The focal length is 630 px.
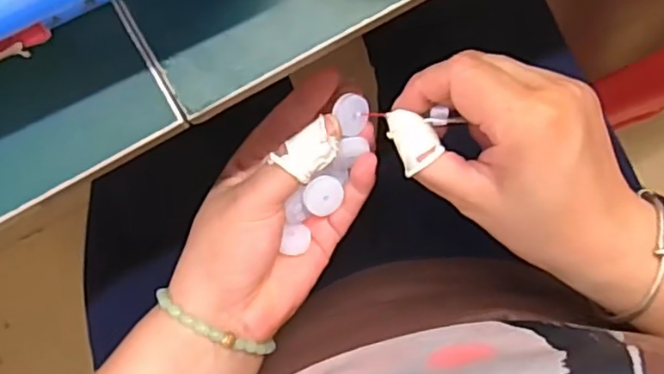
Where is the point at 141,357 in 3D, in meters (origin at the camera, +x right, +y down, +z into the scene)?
(-0.093, 0.083, 0.307)

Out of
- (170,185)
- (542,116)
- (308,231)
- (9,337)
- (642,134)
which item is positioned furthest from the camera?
(642,134)

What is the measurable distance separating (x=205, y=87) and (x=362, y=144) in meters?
0.107

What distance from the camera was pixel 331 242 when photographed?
339mm

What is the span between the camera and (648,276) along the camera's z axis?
286 mm

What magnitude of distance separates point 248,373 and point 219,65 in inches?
6.49

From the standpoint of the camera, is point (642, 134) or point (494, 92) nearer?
point (494, 92)

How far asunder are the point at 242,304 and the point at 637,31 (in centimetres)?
86.2

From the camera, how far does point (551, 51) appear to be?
20.02 inches

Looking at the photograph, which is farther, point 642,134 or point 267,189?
point 642,134

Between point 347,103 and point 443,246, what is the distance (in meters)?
0.168

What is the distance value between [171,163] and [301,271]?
182 millimetres

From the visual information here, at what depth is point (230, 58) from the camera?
0.234 m

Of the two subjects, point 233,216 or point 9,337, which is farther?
point 9,337

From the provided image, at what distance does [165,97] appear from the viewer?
232 millimetres

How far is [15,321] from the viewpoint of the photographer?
3.054ft

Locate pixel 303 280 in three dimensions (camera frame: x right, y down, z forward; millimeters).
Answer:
(-15, 49, 331)

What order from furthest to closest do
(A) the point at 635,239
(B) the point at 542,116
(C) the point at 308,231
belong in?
(C) the point at 308,231, (A) the point at 635,239, (B) the point at 542,116

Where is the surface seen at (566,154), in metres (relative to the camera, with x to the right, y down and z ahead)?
(0.098, -0.013, 0.262)

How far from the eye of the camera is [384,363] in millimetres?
282

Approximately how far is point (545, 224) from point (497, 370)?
0.071 m

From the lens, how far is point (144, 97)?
0.231 metres

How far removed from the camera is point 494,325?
303 mm
